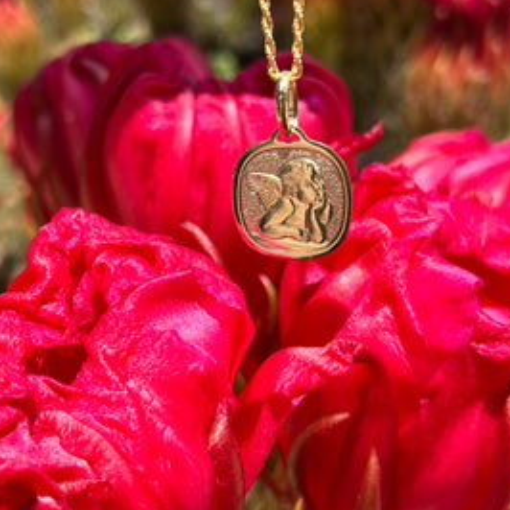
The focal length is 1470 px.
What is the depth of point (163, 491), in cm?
16.5
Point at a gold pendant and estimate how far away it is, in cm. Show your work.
Position in the image: (292, 188)
Endpoints: (280, 73), (300, 255)
Span in pixels = √((300 - 280)² + (255 - 73)²) = 183 px
Actual span ≈ 2.3 cm
Depth = focal length × actual span / span in pixels = 1470 × 2.3 / 183 = 18.5 cm
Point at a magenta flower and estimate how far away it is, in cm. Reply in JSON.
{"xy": [73, 461], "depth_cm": 16.3}
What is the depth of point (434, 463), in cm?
18.4
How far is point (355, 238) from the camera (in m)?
0.189
